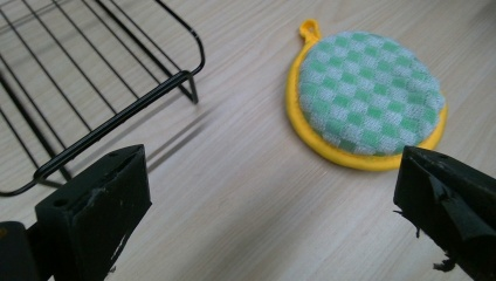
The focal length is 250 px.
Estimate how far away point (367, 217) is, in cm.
17.8
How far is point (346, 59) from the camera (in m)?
0.197
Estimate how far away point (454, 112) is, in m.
0.213
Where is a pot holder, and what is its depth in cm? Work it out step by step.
Position in the image: (367, 101)
Opposite edges: (287, 83), (445, 120)
Apparent size = √((445 − 287)² + (120 − 83)²) = 162 px
Actual size ≈ 12.0 cm
Distance from the camera = focal length × actual size / apparent size = 250 × 12.0 / 162 = 18.5 cm
